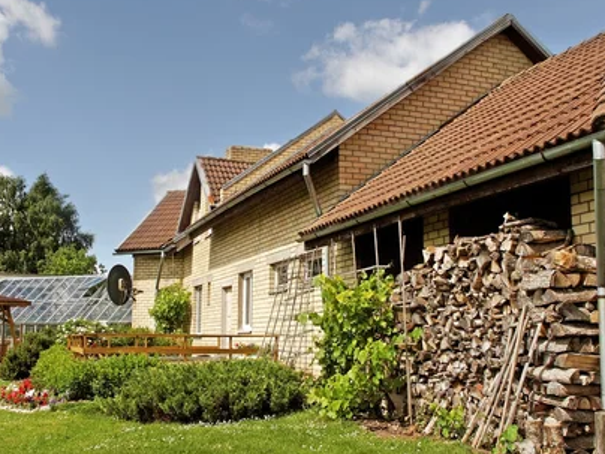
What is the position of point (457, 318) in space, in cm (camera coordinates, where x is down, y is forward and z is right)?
(109, 842, 185)

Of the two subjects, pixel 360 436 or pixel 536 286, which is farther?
pixel 360 436

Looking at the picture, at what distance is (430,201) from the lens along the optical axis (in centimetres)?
903

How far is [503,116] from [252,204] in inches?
302

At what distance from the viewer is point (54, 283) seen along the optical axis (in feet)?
117

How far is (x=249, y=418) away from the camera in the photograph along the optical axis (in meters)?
10.9

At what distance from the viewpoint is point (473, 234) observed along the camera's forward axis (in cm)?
973

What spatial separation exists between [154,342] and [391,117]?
10.7m

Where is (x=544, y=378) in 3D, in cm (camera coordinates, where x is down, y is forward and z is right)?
(143, 660, 228)

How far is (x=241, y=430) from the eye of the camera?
928cm

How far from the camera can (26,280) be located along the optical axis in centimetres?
3632

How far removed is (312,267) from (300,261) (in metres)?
0.53

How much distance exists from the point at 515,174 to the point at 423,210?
1.98 m

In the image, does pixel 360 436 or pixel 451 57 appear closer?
pixel 360 436

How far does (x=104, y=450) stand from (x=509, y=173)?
563 centimetres

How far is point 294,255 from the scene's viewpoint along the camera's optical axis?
1428 centimetres

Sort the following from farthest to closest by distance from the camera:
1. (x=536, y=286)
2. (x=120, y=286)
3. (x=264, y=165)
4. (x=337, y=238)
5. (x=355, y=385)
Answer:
(x=120, y=286) > (x=264, y=165) > (x=337, y=238) > (x=355, y=385) > (x=536, y=286)

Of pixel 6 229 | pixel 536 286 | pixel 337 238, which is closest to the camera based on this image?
pixel 536 286

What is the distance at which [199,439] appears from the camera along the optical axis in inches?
342

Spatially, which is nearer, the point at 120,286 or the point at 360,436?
the point at 360,436

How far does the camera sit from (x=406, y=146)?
13501 millimetres

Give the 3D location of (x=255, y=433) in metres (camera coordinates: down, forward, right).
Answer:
(2.59, 8.91, -0.59)

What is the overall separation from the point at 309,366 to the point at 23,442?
5165 mm
